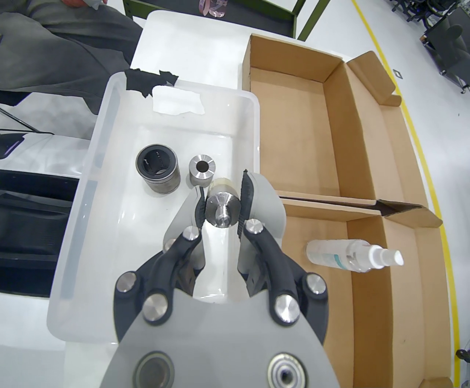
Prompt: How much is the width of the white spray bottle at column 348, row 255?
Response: around 40 mm

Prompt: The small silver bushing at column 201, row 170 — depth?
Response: around 267 mm

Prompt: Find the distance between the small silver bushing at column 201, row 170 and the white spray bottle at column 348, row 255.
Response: around 227 mm

